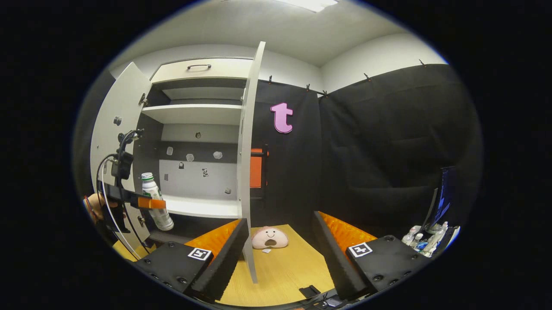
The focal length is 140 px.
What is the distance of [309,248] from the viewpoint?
69.2cm

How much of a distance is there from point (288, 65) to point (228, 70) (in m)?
1.843

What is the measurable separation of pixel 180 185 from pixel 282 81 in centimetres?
189.8

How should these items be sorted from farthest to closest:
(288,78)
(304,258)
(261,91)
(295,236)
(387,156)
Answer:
(288,78)
(261,91)
(295,236)
(387,156)
(304,258)

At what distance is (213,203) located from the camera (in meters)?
0.600

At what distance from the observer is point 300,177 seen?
107.9 centimetres

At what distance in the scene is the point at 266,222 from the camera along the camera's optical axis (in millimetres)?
1013

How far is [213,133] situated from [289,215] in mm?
921

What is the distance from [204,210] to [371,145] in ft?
3.584

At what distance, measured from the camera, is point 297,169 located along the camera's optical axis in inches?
42.27

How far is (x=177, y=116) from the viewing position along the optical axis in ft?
1.720

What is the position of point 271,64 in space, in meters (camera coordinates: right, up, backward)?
(-0.068, 1.636, -1.662)

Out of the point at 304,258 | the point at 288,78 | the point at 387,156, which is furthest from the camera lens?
the point at 288,78

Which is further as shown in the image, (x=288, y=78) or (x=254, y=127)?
(x=288, y=78)

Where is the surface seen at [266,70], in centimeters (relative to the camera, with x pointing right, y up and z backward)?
(-14.6, 144.9, -161.6)

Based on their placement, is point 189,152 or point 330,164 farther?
point 330,164

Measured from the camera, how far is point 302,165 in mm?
1089

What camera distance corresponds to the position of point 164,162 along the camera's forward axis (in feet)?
2.001

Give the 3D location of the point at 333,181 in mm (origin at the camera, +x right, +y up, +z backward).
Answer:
(474, -223, -1062)

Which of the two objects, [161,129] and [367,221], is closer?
[161,129]

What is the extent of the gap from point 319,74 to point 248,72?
7.142 feet

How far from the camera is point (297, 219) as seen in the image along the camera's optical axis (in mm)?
1080

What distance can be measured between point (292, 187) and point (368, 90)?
111.3 centimetres
